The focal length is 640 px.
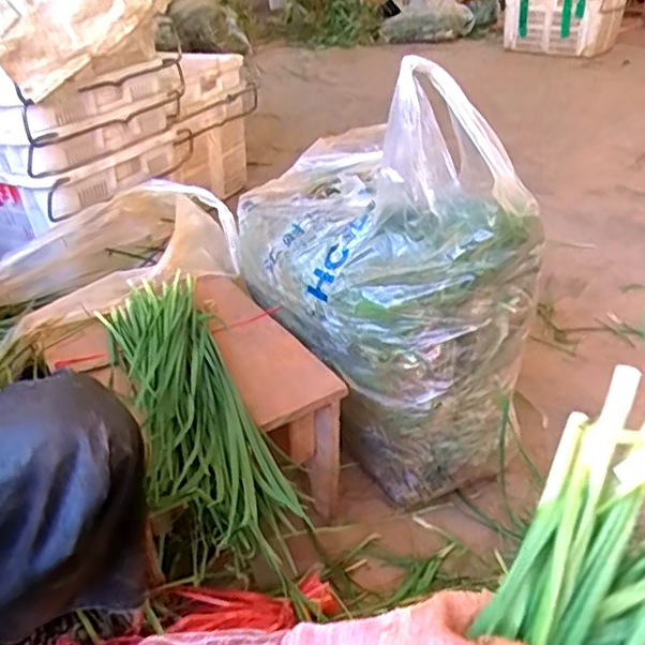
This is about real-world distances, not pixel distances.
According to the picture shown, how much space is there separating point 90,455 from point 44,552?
0.086 m

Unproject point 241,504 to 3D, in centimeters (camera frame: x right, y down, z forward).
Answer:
(-8.6, 19.3, 67.4)

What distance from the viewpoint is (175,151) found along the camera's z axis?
154.2 cm

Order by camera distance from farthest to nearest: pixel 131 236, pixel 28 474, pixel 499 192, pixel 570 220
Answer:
1. pixel 570 220
2. pixel 131 236
3. pixel 499 192
4. pixel 28 474

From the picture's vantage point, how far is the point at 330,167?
1.140m

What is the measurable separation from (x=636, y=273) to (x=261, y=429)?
1308 mm

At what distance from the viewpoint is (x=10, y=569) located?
518 mm

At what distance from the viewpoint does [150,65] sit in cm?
135.6

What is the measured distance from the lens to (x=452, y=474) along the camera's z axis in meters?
0.961

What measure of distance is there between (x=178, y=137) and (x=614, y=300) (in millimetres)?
1150

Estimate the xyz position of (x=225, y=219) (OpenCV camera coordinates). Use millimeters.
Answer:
(-182, -194, 1195)

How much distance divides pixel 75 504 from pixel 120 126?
1.031 metres

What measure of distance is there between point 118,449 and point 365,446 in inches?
21.55

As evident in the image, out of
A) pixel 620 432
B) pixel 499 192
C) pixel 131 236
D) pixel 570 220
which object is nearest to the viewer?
pixel 620 432

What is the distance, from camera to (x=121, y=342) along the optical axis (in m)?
0.929

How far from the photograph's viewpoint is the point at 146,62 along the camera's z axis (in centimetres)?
132.2

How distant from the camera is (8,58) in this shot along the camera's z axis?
1.005 m

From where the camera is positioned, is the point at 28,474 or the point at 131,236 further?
the point at 131,236

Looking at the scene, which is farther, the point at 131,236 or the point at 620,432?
the point at 131,236

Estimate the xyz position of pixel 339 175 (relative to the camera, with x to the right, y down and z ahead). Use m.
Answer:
(0.030, -0.263, 1.135)

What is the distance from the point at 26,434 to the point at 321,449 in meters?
0.489

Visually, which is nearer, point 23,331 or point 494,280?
point 494,280

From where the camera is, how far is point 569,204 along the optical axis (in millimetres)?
2079
